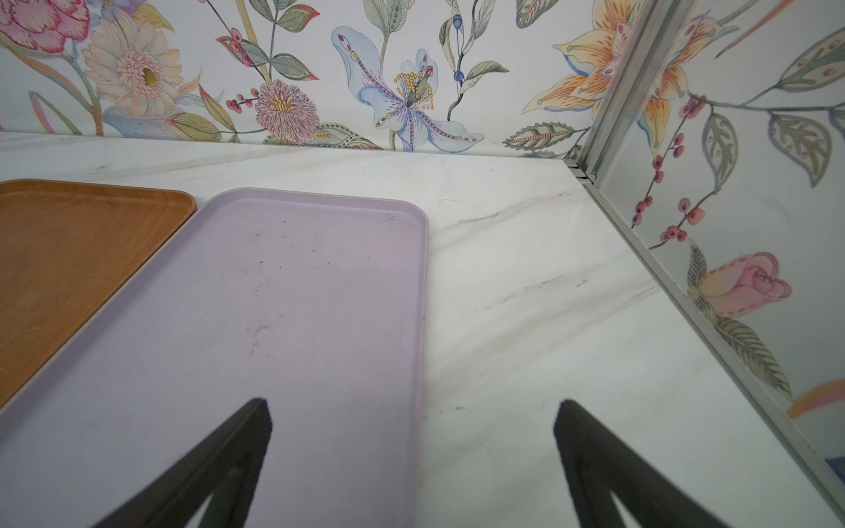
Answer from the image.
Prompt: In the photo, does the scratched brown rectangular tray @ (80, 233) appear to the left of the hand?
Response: Yep.

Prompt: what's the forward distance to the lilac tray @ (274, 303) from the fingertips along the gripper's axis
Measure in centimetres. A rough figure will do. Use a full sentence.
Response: To be level with the lilac tray @ (274, 303), the gripper must still advance 12 centimetres.

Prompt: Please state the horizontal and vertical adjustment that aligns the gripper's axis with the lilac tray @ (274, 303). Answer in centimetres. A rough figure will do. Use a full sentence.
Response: It's 11 centimetres to the left and 4 centimetres down in the gripper's frame.

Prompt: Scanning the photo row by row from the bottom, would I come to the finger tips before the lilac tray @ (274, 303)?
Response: Yep.

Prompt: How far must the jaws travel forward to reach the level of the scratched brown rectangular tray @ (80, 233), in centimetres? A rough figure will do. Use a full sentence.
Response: In the pointing direction, the distance still to close between the jaws and the scratched brown rectangular tray @ (80, 233) is 18 centimetres.

